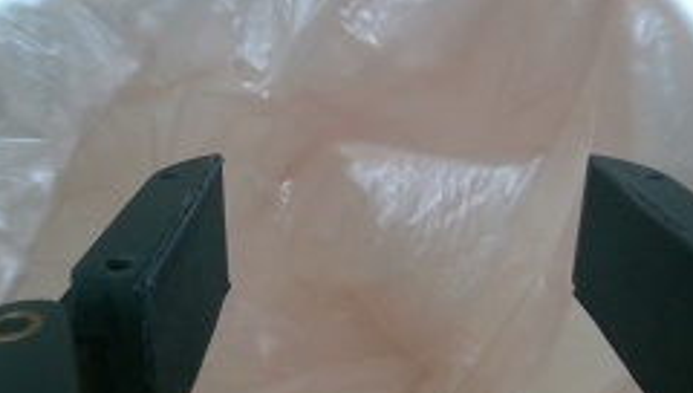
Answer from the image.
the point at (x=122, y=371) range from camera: 7.0 cm
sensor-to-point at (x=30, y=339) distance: 6.3 cm
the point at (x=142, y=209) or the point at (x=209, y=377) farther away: the point at (x=209, y=377)
